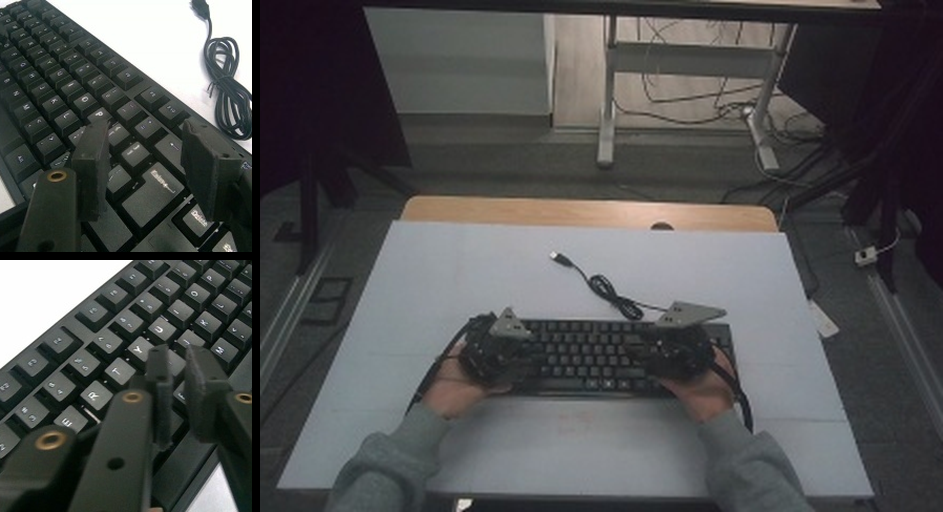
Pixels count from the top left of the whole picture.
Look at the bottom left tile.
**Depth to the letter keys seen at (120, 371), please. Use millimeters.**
131 mm.

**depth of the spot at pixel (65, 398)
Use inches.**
5 in.

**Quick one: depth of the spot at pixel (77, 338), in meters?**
0.15 m.

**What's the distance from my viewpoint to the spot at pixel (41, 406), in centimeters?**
13 cm.

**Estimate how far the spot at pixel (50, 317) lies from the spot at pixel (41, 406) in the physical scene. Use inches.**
3 in.

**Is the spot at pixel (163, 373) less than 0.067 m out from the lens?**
No.

